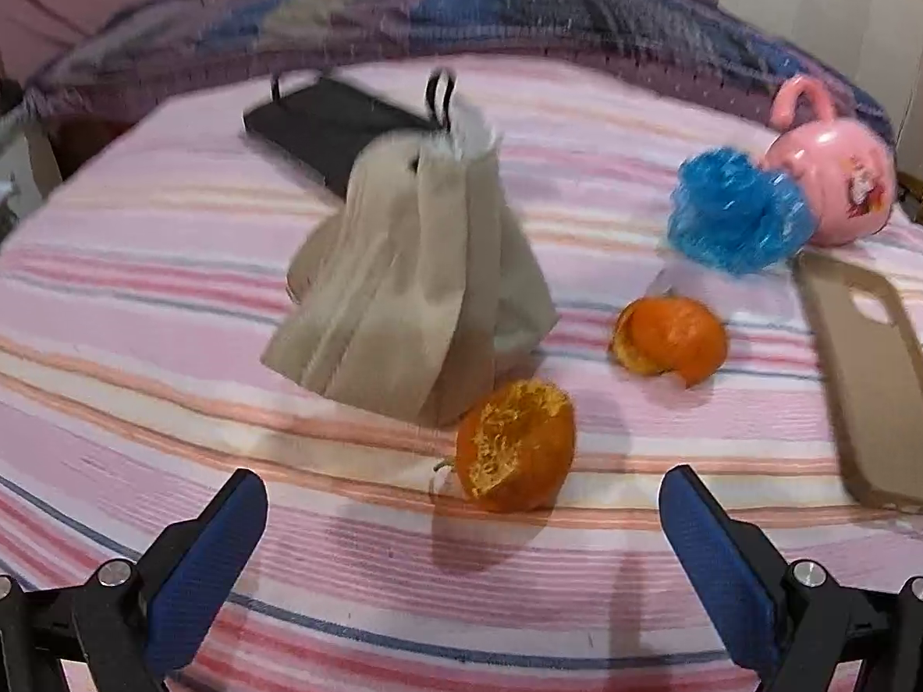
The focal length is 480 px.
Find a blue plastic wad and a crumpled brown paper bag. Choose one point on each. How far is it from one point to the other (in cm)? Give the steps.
Blue plastic wad: at (738, 221), depth: about 18.5 cm
Crumpled brown paper bag: at (414, 288), depth: about 13.1 cm
Difference across the image: about 14.1 cm
Depth difference = 18.5 - 13.1 = 5.4 cm
Straight-line distance = sqrt(difference across the image^2 + depth difference^2) = sqrt(14.1^2 + 5.4^2) = 15.1 cm
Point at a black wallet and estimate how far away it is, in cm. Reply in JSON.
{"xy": [328, 128], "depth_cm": 27.1}
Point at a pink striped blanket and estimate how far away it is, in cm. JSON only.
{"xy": [71, 436], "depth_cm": 13.6}
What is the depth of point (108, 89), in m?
0.782
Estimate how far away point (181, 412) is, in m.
0.149
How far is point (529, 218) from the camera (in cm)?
23.2
